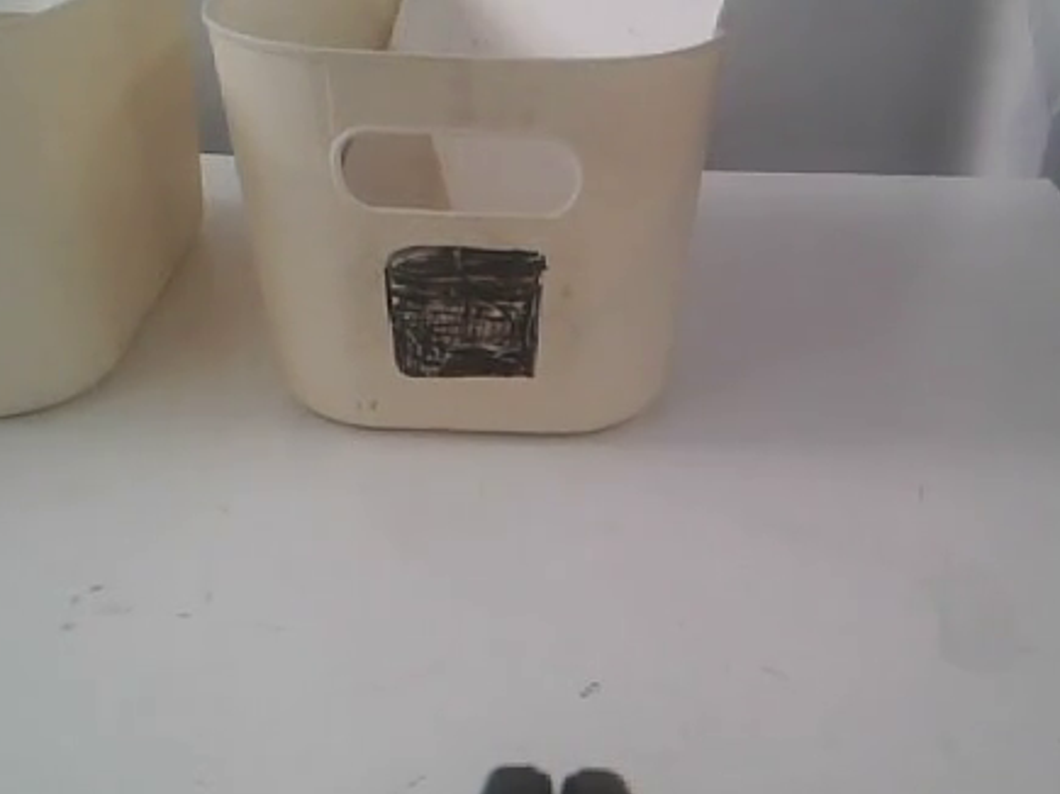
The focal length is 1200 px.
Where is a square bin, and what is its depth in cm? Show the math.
Pixel: (617, 264)
Edge pixels: (249, 215), (693, 215)
Size in pixels = 693 - 249 = 444 px
Real size ≈ 15.2 cm
Distance from the camera = focal length · real size / size in pixels = 1200 · 15.2 / 444 = 41.1 cm
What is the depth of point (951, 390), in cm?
50.7
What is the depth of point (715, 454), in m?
0.462
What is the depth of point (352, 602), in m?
0.383
